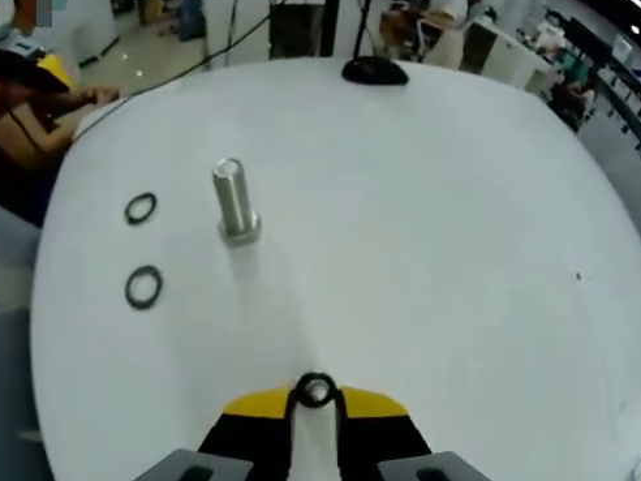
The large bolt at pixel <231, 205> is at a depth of 17.2 cm.
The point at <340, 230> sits 21.8 cm from the camera.
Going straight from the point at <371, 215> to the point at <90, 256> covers 25.1 cm.
